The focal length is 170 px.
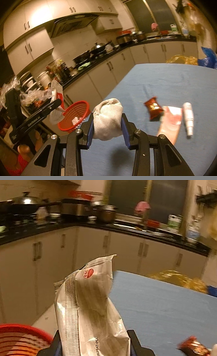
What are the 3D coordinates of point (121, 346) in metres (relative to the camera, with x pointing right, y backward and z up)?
(0.009, -0.096, -0.048)

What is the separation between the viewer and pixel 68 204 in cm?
169.3

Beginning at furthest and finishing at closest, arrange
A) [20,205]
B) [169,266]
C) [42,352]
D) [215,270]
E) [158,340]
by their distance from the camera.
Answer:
[169,266] → [215,270] → [20,205] → [158,340] → [42,352]

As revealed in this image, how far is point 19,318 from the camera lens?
1.018m

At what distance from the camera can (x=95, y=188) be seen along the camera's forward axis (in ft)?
6.958

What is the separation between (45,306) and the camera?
142.6cm

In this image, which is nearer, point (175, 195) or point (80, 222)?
point (80, 222)

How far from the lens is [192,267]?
1.647 m

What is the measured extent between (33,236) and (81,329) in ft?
3.492

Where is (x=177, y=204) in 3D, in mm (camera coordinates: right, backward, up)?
(946, -2052, 894)

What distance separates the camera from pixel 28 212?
3.959 feet

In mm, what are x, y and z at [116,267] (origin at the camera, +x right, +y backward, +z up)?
(83, -1823, 2)

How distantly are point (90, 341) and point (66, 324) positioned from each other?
20 mm

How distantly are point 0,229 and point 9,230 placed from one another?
0.064 metres

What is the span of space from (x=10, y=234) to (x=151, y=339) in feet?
2.791

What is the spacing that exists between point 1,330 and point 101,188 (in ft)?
7.245

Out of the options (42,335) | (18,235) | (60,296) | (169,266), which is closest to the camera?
(60,296)

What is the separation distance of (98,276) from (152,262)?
5.501 feet

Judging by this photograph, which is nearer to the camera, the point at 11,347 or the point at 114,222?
the point at 11,347

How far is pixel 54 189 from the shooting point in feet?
6.560

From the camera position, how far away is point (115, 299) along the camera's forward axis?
0.474 meters

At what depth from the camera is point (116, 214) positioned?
225.4 cm

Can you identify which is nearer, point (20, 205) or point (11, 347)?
point (11, 347)
